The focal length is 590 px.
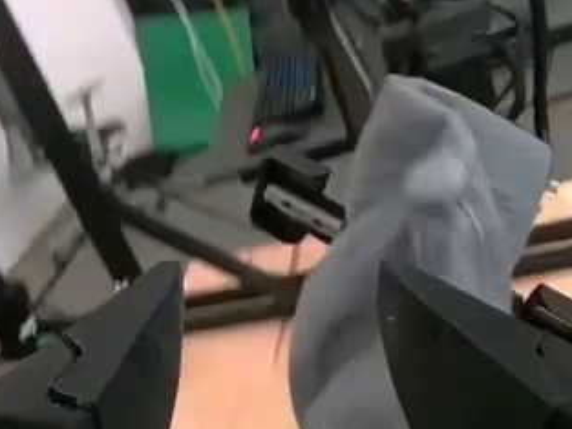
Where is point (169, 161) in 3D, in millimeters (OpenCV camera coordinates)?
(-767, -345, 3797)

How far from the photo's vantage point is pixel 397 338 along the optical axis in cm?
9.8

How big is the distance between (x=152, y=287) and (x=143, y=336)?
0.017 m

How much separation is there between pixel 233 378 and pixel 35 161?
2725 mm

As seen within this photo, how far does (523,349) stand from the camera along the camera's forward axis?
0.242 ft

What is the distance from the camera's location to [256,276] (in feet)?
2.612

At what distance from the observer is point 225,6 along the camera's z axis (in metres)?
3.567

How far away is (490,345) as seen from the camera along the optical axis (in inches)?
2.90

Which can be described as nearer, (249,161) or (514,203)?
(514,203)

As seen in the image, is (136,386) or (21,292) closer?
(136,386)

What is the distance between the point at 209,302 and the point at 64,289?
2336 mm

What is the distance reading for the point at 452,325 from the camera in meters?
0.080

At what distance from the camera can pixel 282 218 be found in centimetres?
34.0

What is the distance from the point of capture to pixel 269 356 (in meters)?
0.768

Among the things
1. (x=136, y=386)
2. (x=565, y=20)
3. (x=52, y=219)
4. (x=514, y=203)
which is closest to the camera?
(x=136, y=386)

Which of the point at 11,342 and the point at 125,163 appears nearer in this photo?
the point at 11,342

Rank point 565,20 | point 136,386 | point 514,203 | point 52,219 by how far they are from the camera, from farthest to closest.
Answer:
point 52,219 > point 565,20 > point 514,203 > point 136,386

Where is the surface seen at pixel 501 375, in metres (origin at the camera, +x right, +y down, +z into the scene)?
(0.024, 0.018, 0.069)

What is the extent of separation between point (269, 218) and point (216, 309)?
0.544 m

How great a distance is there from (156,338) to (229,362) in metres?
0.724

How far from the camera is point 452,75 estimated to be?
0.352 meters

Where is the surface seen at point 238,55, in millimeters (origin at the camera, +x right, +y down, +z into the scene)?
(-292, -960, 3518)

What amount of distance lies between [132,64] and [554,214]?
329.5cm
